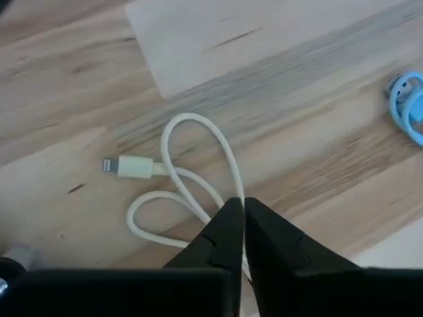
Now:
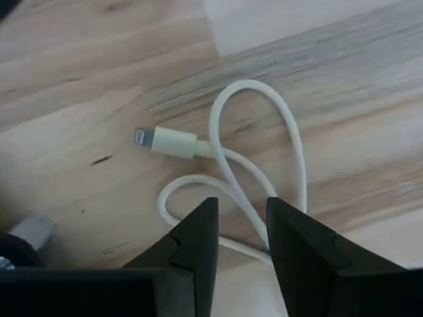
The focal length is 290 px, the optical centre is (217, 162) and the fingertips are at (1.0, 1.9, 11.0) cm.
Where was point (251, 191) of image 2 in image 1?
[202, 199]
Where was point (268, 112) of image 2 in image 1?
[205, 136]
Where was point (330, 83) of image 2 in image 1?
[248, 109]
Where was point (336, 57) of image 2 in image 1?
[250, 90]
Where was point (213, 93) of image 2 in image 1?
[162, 126]
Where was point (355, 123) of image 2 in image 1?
[272, 137]
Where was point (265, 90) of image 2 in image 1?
[201, 119]
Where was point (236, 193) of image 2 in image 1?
[191, 203]
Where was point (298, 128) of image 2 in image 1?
[229, 145]
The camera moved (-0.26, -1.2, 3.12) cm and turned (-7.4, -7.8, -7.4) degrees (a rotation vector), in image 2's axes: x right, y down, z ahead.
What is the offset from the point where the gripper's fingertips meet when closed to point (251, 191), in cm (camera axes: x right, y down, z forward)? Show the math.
In image 1: (202, 199)
Lens distortion: small
With the camera's turn undone = (202, 199) rotated by (7.4, 7.8, 7.4) degrees = (239, 162)
Parallax in y = 162 - 191 = -29 px
Pixels from centre = 162 - 162 = 0 px
Depth = (focal length × move down - pixels from centre × move ahead) / parallax = (290 × (-1.2) - 0 × 3.12) / (-29) = (-348 - 0) / (-29) = -348 / (-29) = 12.0 cm
Right of the camera = (x - centre x) × depth / focal length = (251 - 217) × 12.0 / 290 = 1.4 cm
Down from the camera = (y - centre y) × depth / focal length = (191 - 162) × 12.0 / 290 = 1.2 cm
From the fingertips = (right, down, depth) - fingertips = (1.4, 1.2, 12.0) - (1.0, 1.9, 11.0) = (0.4, -0.7, 1.0) cm
If I closed now, would that point be between the fingertips? maybe
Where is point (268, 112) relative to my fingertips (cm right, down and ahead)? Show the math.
In image 1: (205, 136)
Lens distortion: small
With the camera's turn undone = (205, 136) rotated by (7.4, 7.8, 7.4) degrees = (251, 99)
Parallax in x = 251 - 268 = -17 px
Pixels from centre = 251 - 217 = 34 px
Depth = (focal length × move right - pixels from centre × move ahead) / parallax = (290 × (-0.26) - 34 × 3.12) / (-17) = (-75.4 - 106.08) / (-17) = -181.48 / (-17) = 10.7 cm
Right of the camera = (x - centre x) × depth / focal length = (268 - 217) × 10.7 / 290 = 1.9 cm
Down from the camera = (y - centre y) × depth / focal length = (112 - 162) × 10.7 / 290 = -1.8 cm
From the fingertips = (right, down, depth) - fingertips = (1.9, -1.8, 10.7) - (1.0, 1.9, 11.0) = (0.9, -3.7, -0.3) cm
If I closed now, would that point be between the fingertips? no
